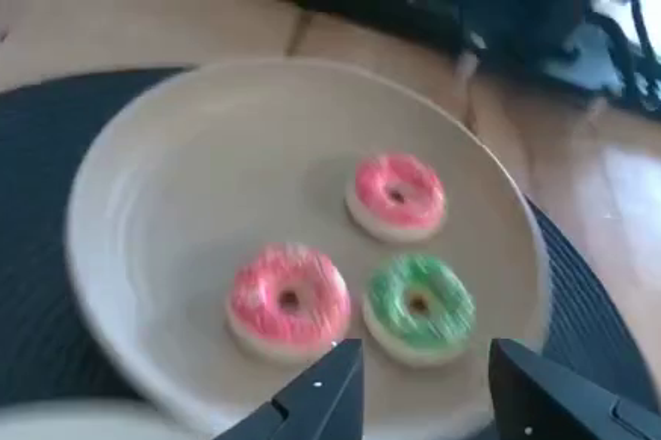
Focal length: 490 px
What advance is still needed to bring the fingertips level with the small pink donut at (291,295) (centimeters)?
7.8 centimeters
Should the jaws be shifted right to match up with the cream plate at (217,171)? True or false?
false
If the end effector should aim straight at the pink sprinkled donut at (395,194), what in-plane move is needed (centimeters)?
left by 0.7 centimeters / up by 1.0 centimeters
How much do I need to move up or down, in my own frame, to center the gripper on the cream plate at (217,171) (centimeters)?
up by 2.3 centimeters
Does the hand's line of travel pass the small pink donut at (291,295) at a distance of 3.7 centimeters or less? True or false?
false
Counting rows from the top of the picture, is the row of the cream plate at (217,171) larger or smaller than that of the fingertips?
smaller
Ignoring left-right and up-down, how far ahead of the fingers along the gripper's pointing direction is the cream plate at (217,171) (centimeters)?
12.0 centimeters
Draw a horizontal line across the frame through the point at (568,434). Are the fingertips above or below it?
above
